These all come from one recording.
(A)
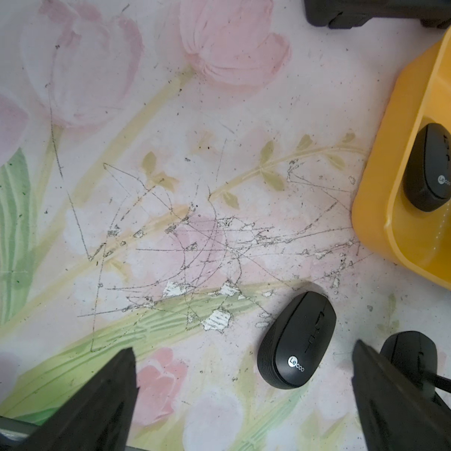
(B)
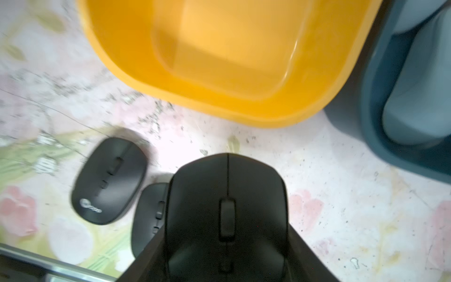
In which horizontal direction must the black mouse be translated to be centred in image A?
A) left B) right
A) left

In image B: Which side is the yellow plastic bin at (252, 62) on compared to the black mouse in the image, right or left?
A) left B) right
B) right

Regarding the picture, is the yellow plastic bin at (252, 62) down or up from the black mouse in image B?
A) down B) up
B) up

